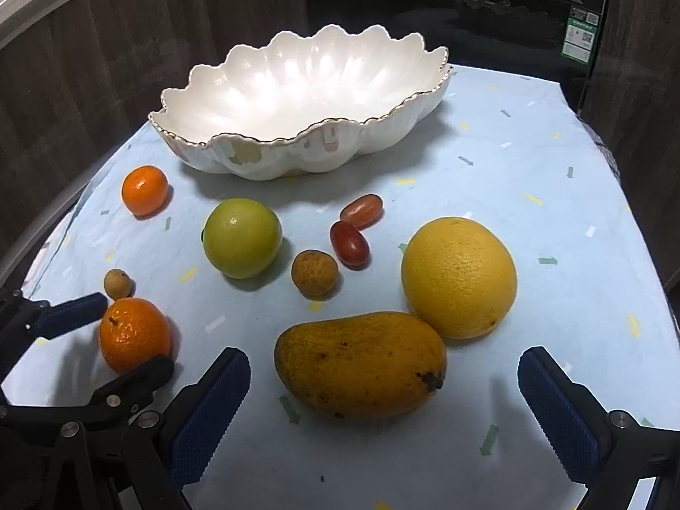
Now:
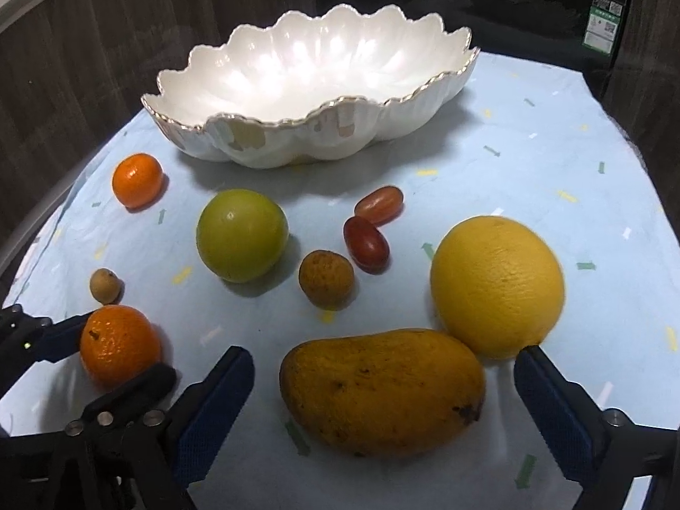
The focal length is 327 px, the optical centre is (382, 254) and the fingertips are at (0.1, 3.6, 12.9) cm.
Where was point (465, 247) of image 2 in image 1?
[427, 243]
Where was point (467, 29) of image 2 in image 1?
[444, 48]
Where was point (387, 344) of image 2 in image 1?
[362, 323]
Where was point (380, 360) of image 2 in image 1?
[357, 335]
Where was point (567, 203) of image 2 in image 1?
[533, 205]
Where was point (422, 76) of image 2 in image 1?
[402, 94]
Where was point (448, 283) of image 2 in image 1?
[413, 273]
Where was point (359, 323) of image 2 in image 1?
[342, 311]
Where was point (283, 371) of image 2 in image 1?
[278, 349]
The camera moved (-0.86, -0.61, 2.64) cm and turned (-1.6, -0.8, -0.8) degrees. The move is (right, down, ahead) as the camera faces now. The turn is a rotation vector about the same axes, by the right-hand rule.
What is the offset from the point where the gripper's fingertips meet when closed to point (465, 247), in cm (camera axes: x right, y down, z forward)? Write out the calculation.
In image 1: (427, 243)
Lens distortion: small
Corrected for the turn = (427, 243) rotated by (1.6, 0.8, 0.8) degrees = (432, 234)
Disparity in x = 432 - 465 = -33 px
Pixels from centre = 432 - 382 = 50 px
Depth = (focal length · move right - pixels from centre · move ahead) / disparity = (327 · (-0.86) - 50 · 2.64) / (-33) = (-281.22 - 132) / (-33) = -413.22 / (-33) = 12.5 cm
Right of the camera = (x - centre x) · depth / focal length = (465 - 382) · 12.5 / 327 = 3.2 cm
Down from the camera = (y - centre y) · depth / focal length = (247 - 254) · 12.5 / 327 = -0.3 cm
From the fingertips = (right, down, depth) - fingertips = (3.2, -0.3, 12.5) - (0.1, 3.6, 12.9) = (3.1, -3.9, -0.4) cm
Between the fingers? no
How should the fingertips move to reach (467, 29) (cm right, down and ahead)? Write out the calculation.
In image 1: (444, 48)
Lens distortion: too large to triangulate
Depth by eye ≈ 22.7 cm
Right of the camera ≈ 7.3 cm
Down from the camera ≈ -19.4 cm
From the fingertips = (right, down, depth) - fingertips = (7.3, -19.4, 22.7) - (0.1, 3.6, 12.9) = (7.2, -23.0, 9.8) cm
Between the fingers? no
